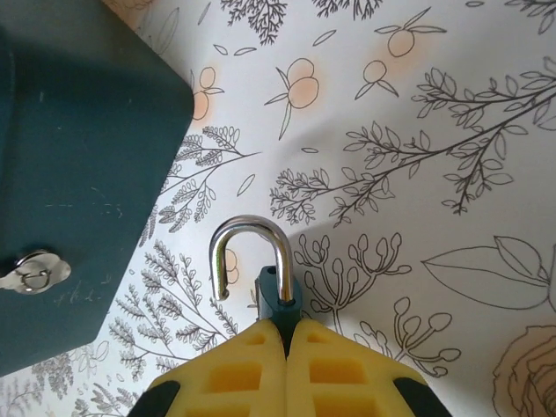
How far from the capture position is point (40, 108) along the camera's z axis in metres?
0.096

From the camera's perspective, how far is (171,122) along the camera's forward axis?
130mm

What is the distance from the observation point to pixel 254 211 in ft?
0.393

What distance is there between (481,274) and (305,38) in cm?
8.1

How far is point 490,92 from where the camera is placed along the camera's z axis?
76mm

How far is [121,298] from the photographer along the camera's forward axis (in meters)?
0.179

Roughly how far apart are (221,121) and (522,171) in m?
0.094

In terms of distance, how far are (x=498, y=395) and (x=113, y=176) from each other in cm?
13.6

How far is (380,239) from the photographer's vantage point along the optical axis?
9.4 centimetres

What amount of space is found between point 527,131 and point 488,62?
18mm

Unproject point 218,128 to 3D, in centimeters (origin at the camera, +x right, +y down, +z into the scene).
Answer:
(-2.2, -3.0, 12.7)

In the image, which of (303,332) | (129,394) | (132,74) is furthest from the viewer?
(129,394)

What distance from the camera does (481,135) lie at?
0.254ft

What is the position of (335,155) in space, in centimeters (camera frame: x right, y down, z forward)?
(1.7, -1.5, 10.0)

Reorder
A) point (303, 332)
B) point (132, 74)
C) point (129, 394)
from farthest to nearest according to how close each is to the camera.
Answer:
point (129, 394), point (132, 74), point (303, 332)

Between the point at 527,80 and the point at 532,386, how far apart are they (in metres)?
0.067

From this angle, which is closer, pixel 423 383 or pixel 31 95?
pixel 423 383

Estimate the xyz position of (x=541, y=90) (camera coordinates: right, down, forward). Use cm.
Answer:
(5.5, -2.5, 7.0)

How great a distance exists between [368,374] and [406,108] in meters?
0.063

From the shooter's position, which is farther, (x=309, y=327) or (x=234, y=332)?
(x=234, y=332)

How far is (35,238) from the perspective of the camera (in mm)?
125

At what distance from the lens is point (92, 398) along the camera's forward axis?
0.688 ft
